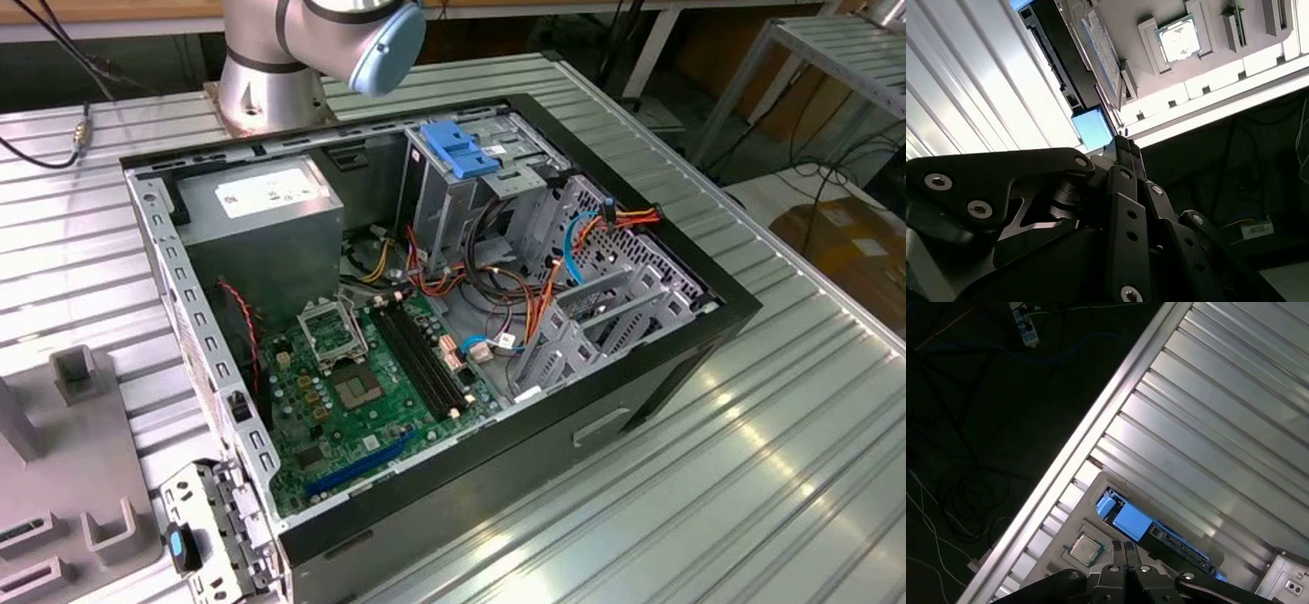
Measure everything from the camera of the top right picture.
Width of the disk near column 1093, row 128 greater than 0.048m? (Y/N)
N.
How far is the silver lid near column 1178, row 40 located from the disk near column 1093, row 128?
About 0.161m.
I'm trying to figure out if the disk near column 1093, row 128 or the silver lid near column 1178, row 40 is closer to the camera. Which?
The disk.
